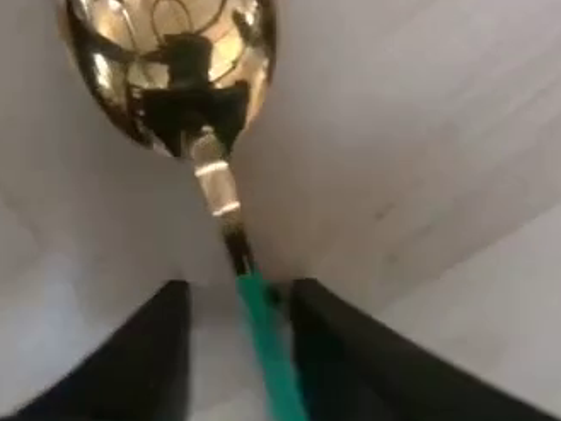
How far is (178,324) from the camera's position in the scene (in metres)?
0.083

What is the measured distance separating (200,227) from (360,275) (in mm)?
30

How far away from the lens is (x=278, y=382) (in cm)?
10.4

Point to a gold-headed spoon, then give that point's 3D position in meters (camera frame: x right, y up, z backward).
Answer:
[166,16], at (-0.015, 0.026, -0.073)

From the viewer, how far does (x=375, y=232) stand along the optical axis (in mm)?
101

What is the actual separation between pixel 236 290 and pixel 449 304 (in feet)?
0.128

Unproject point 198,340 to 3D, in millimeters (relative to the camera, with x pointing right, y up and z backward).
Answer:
(-15, -24, -101)

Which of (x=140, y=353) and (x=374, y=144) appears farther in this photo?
(x=374, y=144)

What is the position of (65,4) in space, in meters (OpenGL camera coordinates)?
(-0.031, 0.030, -0.075)

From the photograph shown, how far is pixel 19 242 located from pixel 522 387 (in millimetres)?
98

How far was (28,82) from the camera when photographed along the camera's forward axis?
3.23 inches

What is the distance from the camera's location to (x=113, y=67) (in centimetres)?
7.4

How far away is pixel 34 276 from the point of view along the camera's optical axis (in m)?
0.091

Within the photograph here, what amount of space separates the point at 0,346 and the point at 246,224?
50 millimetres

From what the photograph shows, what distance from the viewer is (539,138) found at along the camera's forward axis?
10.1cm

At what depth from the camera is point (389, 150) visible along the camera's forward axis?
9.7 centimetres

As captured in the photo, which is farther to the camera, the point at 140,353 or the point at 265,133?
the point at 265,133
